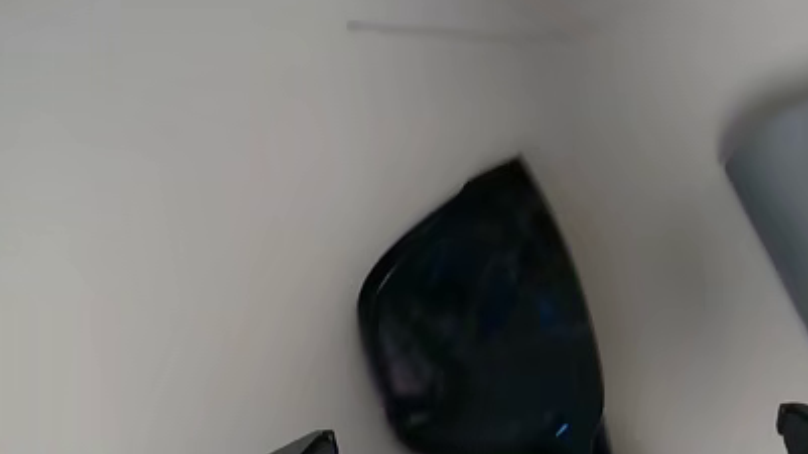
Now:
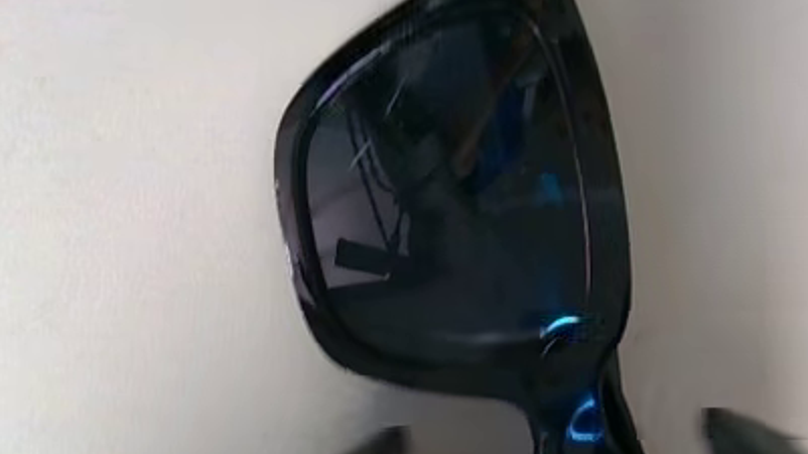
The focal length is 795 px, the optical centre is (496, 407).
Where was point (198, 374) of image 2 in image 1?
out of view
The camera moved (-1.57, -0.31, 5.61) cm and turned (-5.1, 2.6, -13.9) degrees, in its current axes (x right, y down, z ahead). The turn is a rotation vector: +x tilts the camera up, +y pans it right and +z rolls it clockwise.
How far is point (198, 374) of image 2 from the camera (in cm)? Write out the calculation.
Same point in image 1: out of view, so can't triangulate
Estimated depth ≈ 12.6 cm
